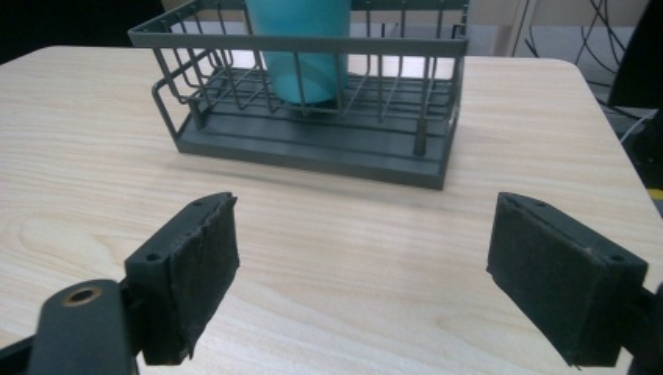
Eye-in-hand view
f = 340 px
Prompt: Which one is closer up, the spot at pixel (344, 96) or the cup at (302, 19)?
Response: cup at (302, 19)

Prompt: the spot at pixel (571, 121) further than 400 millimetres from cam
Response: no

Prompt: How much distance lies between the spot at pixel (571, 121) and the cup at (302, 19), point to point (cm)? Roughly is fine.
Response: 24

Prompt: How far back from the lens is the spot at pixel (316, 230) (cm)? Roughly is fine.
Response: 22

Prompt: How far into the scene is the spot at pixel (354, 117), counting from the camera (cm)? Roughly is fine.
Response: 27

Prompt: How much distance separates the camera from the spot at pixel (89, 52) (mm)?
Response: 536

